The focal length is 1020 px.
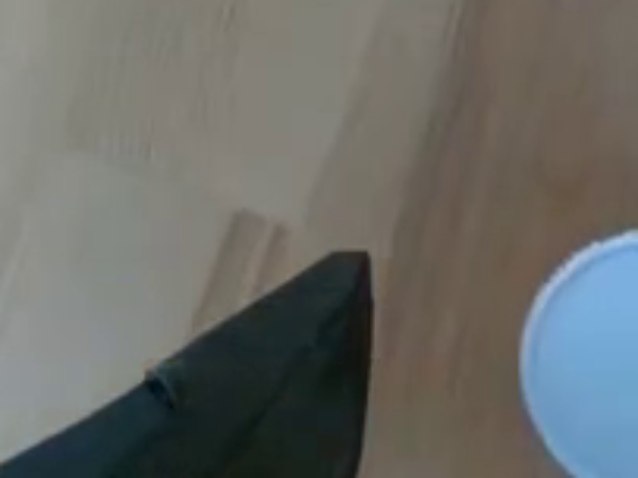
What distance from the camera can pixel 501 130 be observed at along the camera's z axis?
0.535 ft

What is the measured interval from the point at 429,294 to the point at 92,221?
0.057m

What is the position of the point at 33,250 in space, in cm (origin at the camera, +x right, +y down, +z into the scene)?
(-4.6, 0.1, 18.2)

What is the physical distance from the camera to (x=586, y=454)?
0.100 meters

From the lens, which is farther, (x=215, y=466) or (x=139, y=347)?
(x=139, y=347)

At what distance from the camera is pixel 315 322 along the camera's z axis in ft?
0.289

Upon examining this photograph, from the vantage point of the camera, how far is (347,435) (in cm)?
9.5

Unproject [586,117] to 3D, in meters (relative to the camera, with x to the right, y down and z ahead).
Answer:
(0.043, -0.019, 0.160)

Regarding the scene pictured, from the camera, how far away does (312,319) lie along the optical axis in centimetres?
8.8

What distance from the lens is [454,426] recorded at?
16.7 cm

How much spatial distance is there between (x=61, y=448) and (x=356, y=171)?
0.104 metres

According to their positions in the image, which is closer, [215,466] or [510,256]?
[215,466]

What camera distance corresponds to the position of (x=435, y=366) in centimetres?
16.7

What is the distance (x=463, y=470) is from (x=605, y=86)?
0.066 m

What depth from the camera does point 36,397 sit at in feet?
0.599

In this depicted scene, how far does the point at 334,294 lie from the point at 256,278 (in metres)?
0.080

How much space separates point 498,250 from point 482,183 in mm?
11

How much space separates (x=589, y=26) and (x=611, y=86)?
0.010m

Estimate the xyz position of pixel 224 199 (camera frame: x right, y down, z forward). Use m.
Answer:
(-0.015, -0.007, 0.174)

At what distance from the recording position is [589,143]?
0.160 meters

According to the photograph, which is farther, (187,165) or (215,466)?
(187,165)
